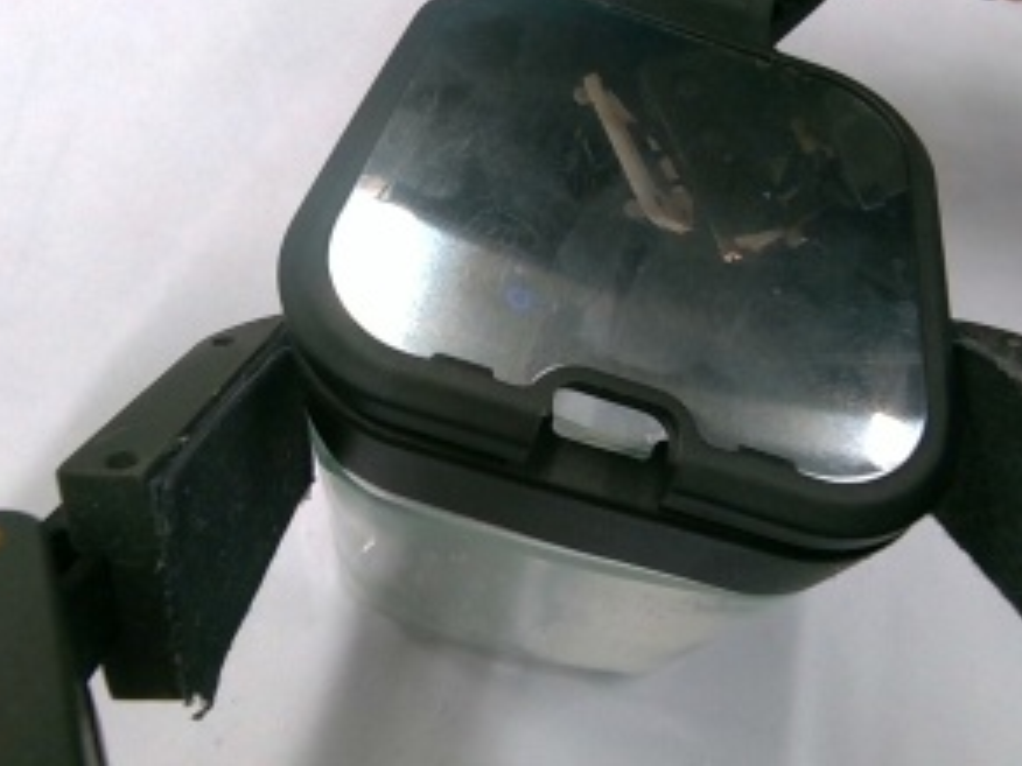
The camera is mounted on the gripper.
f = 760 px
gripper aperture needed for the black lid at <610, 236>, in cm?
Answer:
I'd say 7.0 centimetres.
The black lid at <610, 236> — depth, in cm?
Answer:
8.3 centimetres or so.
